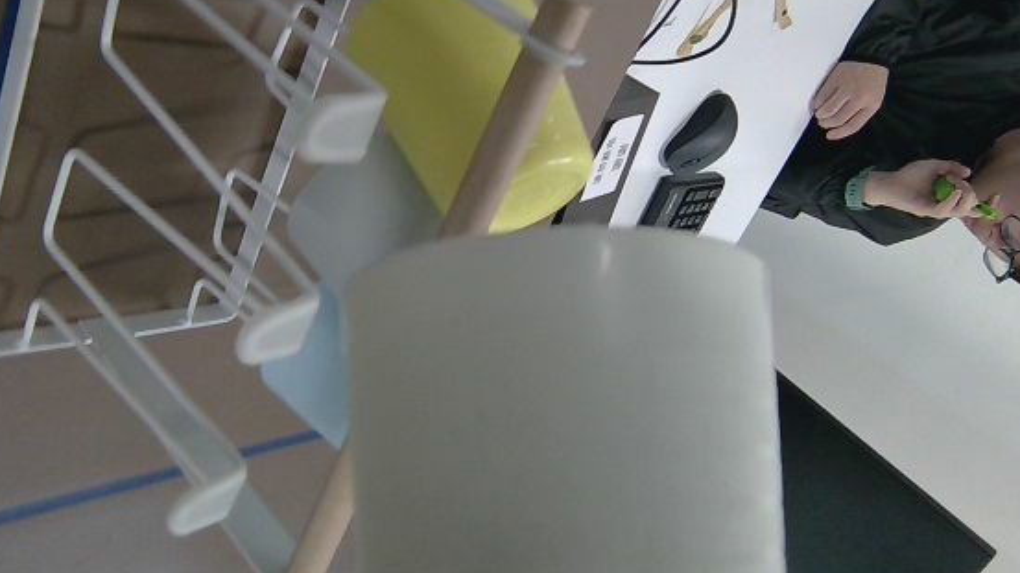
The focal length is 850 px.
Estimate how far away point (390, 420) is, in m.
0.105
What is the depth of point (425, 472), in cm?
9.9
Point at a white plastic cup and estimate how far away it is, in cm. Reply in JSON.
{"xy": [565, 435], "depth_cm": 9.0}
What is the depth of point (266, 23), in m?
0.375
